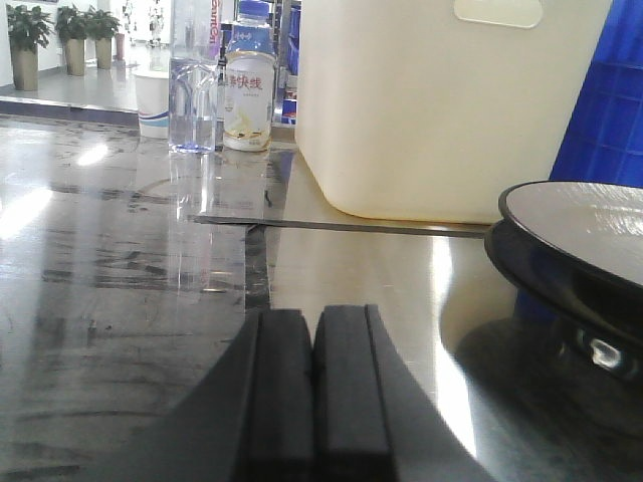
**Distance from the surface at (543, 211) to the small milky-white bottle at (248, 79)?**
roughly 42.1 cm

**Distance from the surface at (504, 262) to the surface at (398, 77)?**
roughly 19.5 cm

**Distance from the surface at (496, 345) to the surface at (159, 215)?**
roughly 28.7 cm

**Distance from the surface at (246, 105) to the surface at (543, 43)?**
roughly 36.5 cm

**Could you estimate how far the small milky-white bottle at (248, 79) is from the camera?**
roughly 63.7 cm

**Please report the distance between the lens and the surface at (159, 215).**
roughly 43.1 cm

